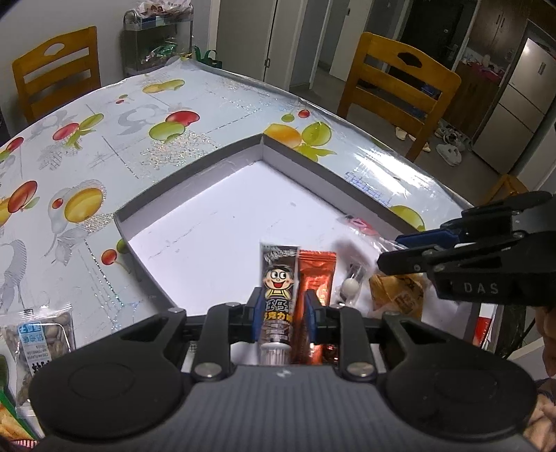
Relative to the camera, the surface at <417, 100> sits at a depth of 31 inches.
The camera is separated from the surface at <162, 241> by 9 inches.
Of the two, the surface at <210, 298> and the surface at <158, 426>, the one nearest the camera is the surface at <158, 426>.
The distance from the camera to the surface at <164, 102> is 15 inches.
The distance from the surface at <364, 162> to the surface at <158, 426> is 14 inches.
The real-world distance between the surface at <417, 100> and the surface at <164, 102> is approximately 35 inches.
